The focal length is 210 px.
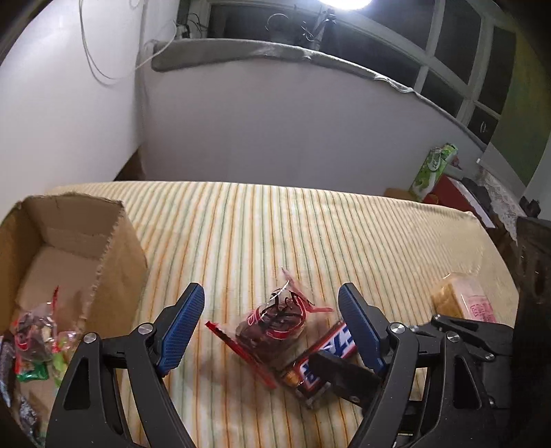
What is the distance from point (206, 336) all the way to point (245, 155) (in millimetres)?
616

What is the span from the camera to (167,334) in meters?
0.070

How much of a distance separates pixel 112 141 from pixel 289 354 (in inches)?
21.79

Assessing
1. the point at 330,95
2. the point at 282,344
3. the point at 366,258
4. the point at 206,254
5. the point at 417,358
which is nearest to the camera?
the point at 417,358

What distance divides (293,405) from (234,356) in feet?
0.166

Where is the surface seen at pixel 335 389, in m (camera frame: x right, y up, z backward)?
(0.033, -0.081, -0.082)

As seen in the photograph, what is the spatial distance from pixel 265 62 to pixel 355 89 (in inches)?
11.06

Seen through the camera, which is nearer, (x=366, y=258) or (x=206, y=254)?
(x=206, y=254)

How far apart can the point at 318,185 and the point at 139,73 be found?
72.7cm

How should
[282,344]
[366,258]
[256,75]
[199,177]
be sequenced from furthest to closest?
[199,177], [256,75], [366,258], [282,344]

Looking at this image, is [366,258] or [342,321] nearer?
[342,321]

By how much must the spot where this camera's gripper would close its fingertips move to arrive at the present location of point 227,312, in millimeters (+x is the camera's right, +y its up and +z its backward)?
(-30, -22, -6)

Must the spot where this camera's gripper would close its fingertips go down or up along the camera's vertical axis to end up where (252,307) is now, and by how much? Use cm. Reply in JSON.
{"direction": "down", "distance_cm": 2.0}

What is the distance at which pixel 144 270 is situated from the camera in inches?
5.28

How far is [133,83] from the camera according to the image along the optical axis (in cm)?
38.2

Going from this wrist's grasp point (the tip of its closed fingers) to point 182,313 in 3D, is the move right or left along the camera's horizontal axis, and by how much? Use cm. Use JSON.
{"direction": "left", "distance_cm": 4.0}

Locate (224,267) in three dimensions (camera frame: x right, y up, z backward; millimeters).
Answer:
(-37, -29, -161)

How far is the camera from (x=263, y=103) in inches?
20.95

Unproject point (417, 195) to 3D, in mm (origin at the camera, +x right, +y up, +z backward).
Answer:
(663, 158, -795)

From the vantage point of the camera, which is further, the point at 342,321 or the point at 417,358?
the point at 342,321

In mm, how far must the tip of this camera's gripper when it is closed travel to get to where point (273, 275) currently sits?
34

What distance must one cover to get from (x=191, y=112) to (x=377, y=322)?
64.4 centimetres

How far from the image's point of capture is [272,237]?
7.48 inches

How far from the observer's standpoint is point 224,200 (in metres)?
0.212

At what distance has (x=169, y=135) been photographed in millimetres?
555

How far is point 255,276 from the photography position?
161mm

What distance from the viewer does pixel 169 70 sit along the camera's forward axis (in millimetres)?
406
